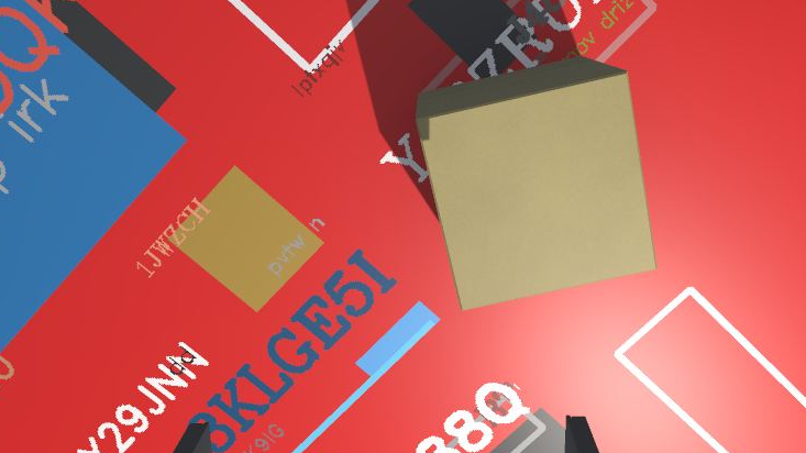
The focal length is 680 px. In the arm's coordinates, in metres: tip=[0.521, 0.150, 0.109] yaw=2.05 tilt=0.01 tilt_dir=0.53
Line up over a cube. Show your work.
Cube: pixel (537, 179)
Where the gripper would land: (407, 240)
Offset right in the picture ≈ 0.040 m
Offset up in the picture ≈ 0.039 m
Picture right, in the arm's axes = (cos(yaw), sin(yaw)) = (cos(2.05), sin(2.05)) = (-0.461, 0.887)
Picture up, in the arm's axes = (-sin(yaw), cos(yaw)) = (-0.887, -0.461)
Move = offset right × picture right + offset up × picture up = 0.040 × (-0.461, 0.887) + 0.039 × (-0.887, -0.461) = (-0.053, 0.018) m
Target = tip + move = (0.521, 0.150) + (-0.053, 0.018) = (0.468, 0.168) m
Length of the move = √((-0.053)² + 0.018²) = 0.056 m
Lined up before moving (within 0.02 m)? 0.056 ≥ 0.02, so no
